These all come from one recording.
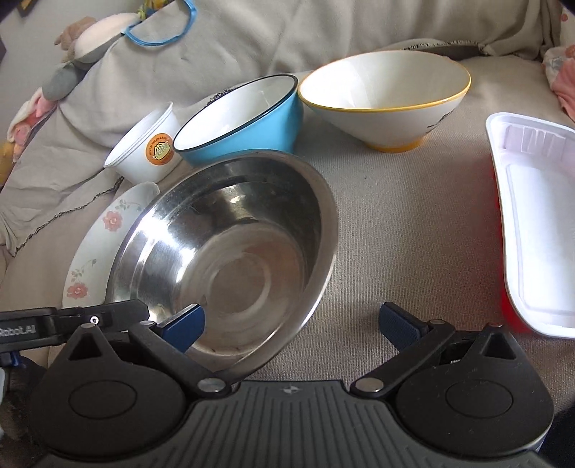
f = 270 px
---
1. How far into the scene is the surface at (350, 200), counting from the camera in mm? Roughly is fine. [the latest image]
Relative to the camera, the surface at (350, 200) sits at a depth of 201 mm.
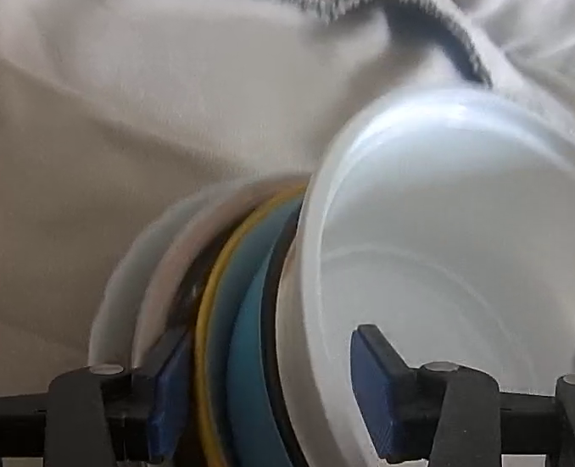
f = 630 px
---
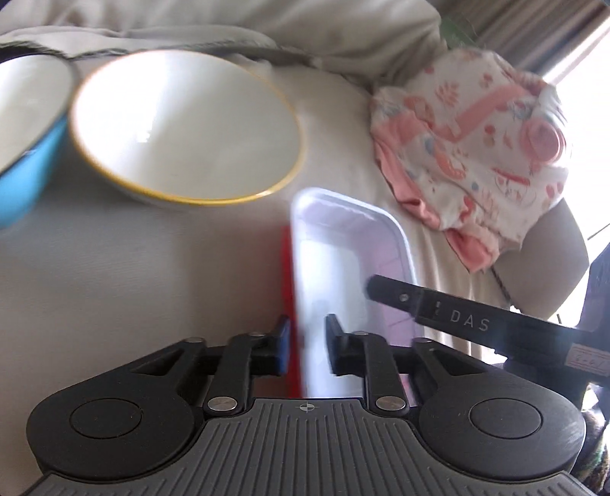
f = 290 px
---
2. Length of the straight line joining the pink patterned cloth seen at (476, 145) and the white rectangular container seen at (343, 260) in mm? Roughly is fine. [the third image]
Straight-line distance, the pink patterned cloth seen at (476, 145) to the white rectangular container seen at (343, 260): 386 mm.
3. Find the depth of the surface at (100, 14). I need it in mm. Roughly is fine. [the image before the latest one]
By my estimate, the surface at (100, 14) is 302 mm from the camera.
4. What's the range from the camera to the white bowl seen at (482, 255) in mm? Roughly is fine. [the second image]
The white bowl seen at (482, 255) has a depth from the camera of 194 mm.
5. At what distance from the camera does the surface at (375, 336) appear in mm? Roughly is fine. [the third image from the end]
The camera's distance to the surface at (375, 336) comes out to 140 mm.
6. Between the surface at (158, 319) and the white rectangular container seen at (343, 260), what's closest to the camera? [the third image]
Of the surface at (158, 319) and the white rectangular container seen at (343, 260), the one in front from the camera's view is the surface at (158, 319).
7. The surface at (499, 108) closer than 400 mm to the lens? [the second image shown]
yes
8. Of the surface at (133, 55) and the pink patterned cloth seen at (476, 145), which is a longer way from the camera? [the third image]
Given the surface at (133, 55) and the pink patterned cloth seen at (476, 145), the farther one from the lens is the pink patterned cloth seen at (476, 145).
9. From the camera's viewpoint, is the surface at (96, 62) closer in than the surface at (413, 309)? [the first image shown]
no
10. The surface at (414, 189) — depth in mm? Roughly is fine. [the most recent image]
The distance between the lens and the surface at (414, 189) is 362 mm.
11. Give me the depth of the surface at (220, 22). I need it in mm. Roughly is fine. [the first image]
The distance between the lens and the surface at (220, 22) is 357 mm.
